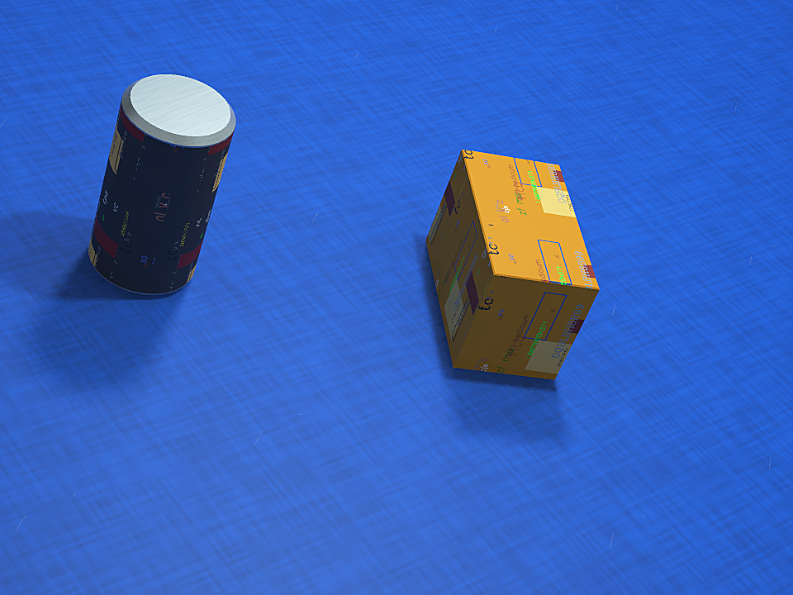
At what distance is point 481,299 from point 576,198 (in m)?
0.24

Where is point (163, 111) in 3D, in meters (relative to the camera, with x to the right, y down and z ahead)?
(-0.131, -0.105, 0.917)

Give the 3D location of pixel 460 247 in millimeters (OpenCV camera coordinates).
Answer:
(41, -32, 1030)

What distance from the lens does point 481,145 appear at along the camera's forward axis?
1.21m

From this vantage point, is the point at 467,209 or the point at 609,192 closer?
the point at 467,209

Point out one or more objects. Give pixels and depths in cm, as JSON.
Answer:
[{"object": "box", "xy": [510, 266], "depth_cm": 97.4}]

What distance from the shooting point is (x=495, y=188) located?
1030mm

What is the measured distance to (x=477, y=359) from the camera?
1.01 metres

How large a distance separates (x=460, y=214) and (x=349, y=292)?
0.286 ft

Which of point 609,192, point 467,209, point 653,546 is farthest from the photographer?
point 609,192

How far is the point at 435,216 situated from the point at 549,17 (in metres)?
0.37

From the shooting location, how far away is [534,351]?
1014mm

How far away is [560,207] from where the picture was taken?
1036mm

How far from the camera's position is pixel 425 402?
98.4 centimetres

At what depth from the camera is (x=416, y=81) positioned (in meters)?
1.25

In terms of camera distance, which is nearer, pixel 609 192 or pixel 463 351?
pixel 463 351

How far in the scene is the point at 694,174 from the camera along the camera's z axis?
1.27 metres

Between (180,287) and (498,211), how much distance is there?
0.664 ft
